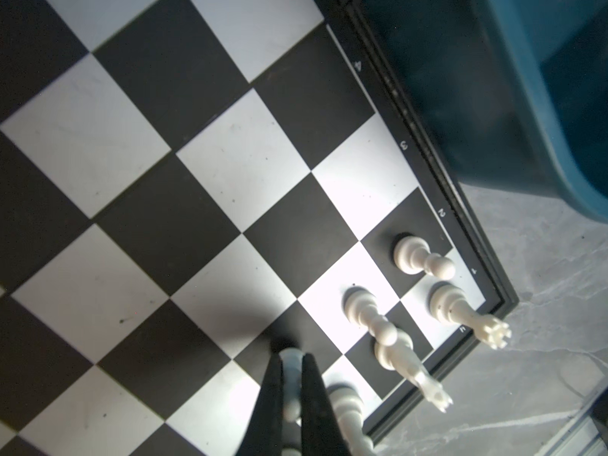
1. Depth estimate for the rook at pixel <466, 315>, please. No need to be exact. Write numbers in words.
one hundred fourteen millimetres
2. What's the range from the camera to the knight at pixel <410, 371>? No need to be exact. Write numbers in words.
one hundred two millimetres
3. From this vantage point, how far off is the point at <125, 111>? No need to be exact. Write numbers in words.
eighty-three millimetres
